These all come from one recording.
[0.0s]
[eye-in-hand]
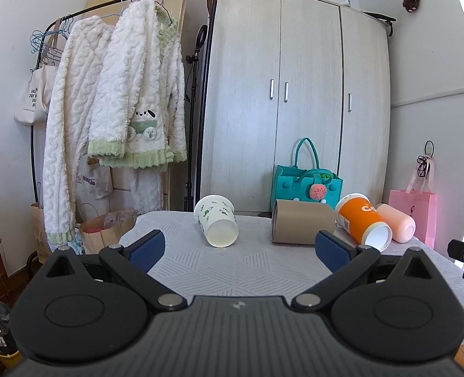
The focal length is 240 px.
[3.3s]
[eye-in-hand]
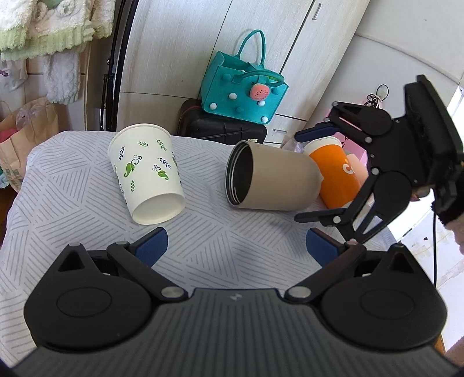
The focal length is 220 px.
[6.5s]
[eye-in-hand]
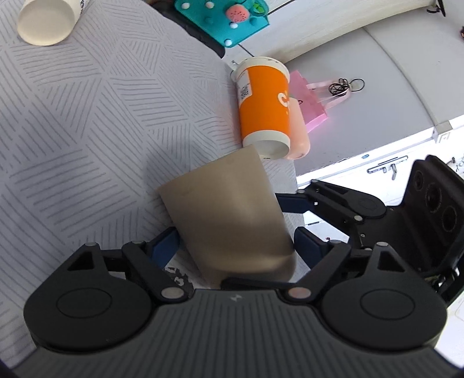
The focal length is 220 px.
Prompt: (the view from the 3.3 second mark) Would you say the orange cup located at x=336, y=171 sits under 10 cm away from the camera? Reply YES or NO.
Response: NO

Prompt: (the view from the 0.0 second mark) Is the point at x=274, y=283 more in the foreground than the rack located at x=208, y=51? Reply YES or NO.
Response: YES

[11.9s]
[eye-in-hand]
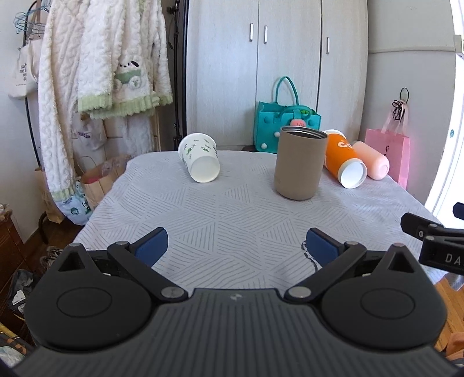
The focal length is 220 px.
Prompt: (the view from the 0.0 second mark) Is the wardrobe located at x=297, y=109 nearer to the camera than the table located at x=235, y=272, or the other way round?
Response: the table

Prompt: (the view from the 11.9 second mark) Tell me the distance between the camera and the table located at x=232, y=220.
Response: 27.8 cm, roughly.

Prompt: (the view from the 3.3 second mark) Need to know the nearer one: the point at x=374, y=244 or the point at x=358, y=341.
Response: The point at x=358, y=341 is the nearer one.

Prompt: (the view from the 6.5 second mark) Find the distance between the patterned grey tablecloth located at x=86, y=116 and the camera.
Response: Approximately 11.5 cm.

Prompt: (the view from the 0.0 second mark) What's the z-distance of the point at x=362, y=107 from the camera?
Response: Somewhere near 106.5 cm.

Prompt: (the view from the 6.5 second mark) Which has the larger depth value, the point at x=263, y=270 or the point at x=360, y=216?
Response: The point at x=360, y=216 is the more distant one.

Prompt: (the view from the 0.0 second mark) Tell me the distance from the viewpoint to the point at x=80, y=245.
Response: I'd estimate 90.4 cm.

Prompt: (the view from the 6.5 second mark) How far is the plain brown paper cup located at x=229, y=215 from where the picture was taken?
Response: Estimated at 11.8 cm.

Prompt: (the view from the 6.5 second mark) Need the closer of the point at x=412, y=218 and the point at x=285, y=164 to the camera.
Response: I'd say the point at x=412, y=218.

